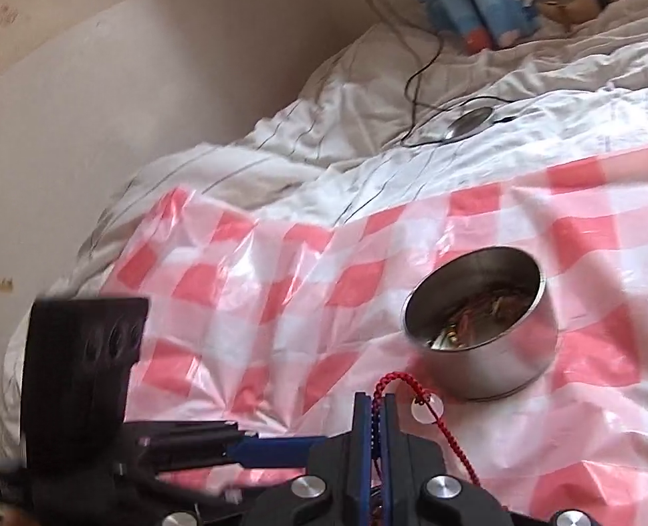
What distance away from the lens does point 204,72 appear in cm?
92.1

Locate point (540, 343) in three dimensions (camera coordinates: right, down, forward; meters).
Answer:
(0.127, 0.046, 0.215)

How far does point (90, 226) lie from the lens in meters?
0.750

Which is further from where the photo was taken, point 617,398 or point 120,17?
point 120,17

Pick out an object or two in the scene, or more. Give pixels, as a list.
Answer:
- red cord necklace (441, 426)

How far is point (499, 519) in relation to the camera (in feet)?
0.196

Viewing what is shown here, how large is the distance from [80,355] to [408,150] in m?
0.663

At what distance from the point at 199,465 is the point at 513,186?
38.1 cm

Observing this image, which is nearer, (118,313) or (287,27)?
(118,313)

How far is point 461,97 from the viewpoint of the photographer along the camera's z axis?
731 mm

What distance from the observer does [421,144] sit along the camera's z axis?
2.288ft

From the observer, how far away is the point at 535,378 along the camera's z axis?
0.722 feet

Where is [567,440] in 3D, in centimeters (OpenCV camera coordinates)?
(12.0, 8.7, 16.4)

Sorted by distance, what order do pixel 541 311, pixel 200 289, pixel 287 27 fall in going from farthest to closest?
pixel 287 27 → pixel 200 289 → pixel 541 311

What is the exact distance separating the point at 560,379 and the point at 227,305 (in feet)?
1.222

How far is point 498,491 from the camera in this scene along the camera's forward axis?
17.2cm

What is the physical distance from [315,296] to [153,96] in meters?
0.703

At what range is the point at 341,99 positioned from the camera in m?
0.789
